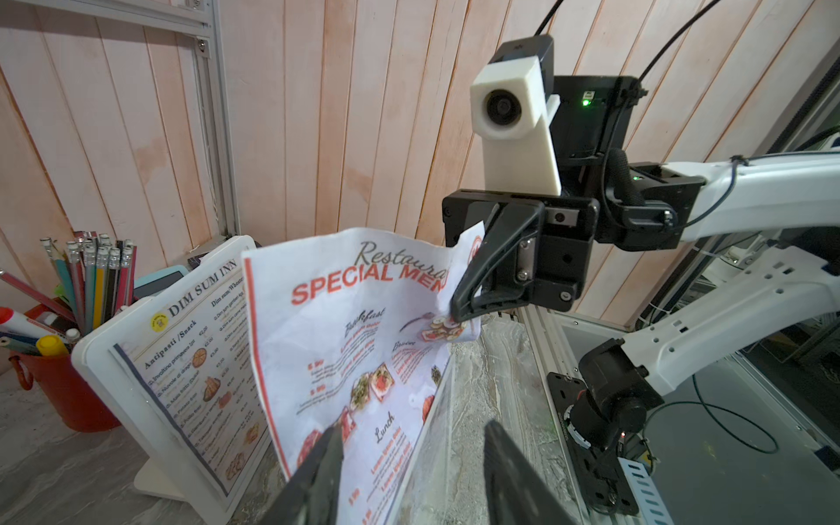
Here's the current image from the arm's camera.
The side-to-side move that centers the gripper on the red pencil cup at <68, 395> is thirty-four centimetres left.
Along the tool axis, the red pencil cup at <68, 395> sits beyond the tool tip by fourteen centimetres.
